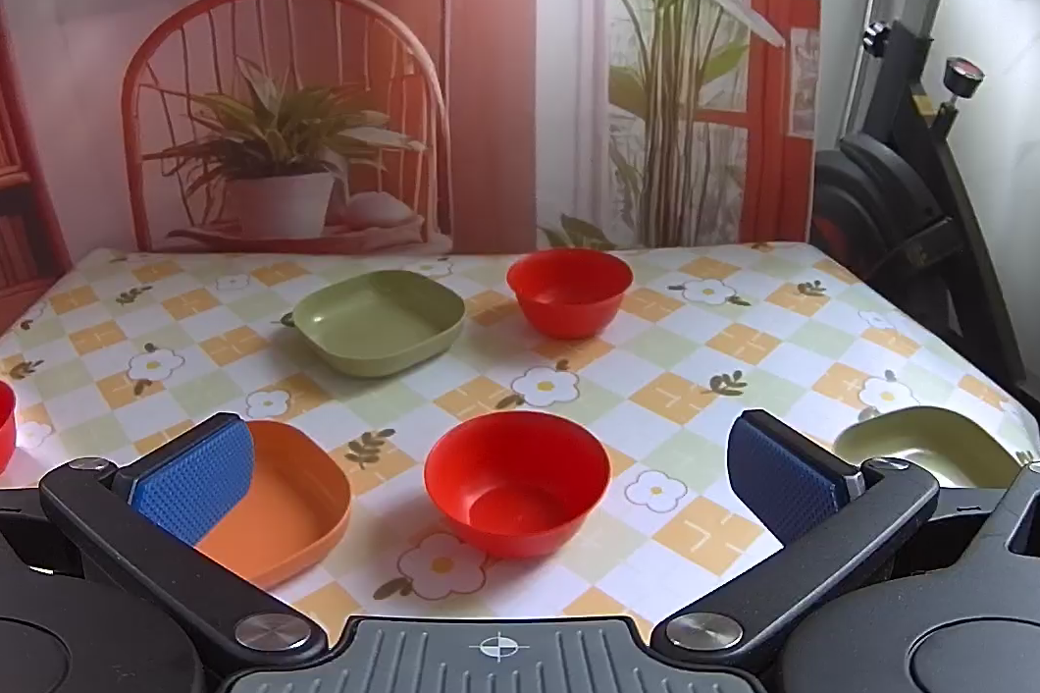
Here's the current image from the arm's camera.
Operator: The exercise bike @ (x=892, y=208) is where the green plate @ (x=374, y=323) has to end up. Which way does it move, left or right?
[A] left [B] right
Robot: [B] right
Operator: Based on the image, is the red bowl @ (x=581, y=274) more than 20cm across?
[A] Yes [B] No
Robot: [B] No
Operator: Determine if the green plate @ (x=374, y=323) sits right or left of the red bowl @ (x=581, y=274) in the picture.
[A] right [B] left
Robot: [B] left
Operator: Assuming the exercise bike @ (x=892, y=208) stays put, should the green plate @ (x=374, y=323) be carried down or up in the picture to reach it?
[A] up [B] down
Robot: [A] up
